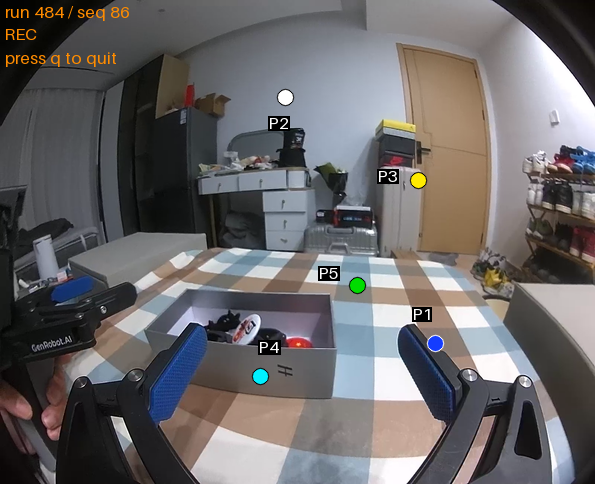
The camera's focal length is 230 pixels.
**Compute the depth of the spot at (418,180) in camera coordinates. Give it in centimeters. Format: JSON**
{"result_cm": 136}

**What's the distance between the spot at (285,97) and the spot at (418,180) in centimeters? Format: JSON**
{"result_cm": 144}

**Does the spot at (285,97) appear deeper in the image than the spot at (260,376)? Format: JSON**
{"result": true}

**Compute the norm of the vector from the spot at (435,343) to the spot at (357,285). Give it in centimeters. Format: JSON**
{"result_cm": 19}

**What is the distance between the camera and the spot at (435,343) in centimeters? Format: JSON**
{"result_cm": 24}

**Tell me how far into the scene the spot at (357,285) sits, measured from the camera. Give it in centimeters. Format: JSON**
{"result_cm": 41}

